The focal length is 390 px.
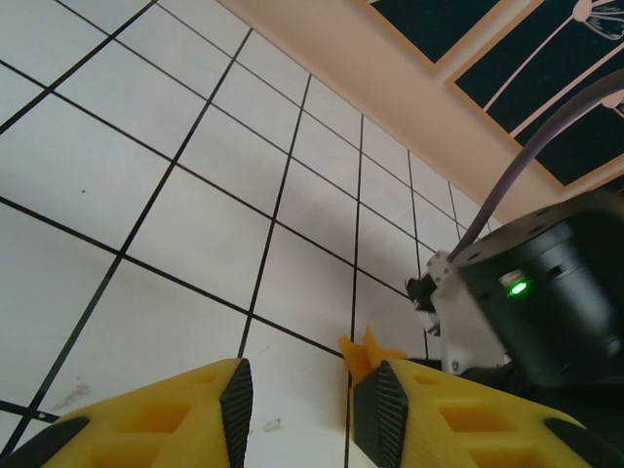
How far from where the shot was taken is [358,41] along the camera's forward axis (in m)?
0.546

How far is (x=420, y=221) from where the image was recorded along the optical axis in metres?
0.529

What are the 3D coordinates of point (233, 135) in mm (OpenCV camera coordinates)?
(-76, -101, 384)

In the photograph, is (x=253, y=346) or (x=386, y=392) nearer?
(x=386, y=392)

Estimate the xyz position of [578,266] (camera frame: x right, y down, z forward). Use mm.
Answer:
(98, 11, 140)

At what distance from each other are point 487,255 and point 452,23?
487 millimetres

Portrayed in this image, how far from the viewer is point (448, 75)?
57.2 centimetres

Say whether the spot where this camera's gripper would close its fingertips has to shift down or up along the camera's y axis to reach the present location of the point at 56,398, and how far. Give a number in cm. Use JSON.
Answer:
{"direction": "down", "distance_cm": 4.8}

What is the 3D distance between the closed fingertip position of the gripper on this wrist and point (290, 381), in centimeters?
20.1

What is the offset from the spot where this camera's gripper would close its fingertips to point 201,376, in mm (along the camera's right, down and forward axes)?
(-24, -5, -13)

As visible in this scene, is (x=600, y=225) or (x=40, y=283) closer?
(x=600, y=225)

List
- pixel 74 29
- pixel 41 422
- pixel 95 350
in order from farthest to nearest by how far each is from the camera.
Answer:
pixel 74 29 > pixel 95 350 > pixel 41 422

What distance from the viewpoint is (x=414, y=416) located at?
2.60 inches

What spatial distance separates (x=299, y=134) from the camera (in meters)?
0.457

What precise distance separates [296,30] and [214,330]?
45.0 cm

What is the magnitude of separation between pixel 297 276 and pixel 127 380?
160 millimetres

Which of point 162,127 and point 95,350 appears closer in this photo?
point 95,350

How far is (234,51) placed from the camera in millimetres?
462

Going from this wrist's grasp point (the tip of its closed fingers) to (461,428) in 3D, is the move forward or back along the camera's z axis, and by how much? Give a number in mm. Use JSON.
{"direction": "back", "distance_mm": 23}

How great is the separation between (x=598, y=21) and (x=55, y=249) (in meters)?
0.661

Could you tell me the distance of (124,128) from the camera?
30.6 cm

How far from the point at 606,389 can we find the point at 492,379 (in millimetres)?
62

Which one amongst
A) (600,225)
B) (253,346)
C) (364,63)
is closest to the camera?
(600,225)

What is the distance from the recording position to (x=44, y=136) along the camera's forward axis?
0.261m

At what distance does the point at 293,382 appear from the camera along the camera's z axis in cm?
28.2

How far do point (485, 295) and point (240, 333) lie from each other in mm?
175

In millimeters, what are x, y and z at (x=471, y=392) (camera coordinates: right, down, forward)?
(30, 29, 72)
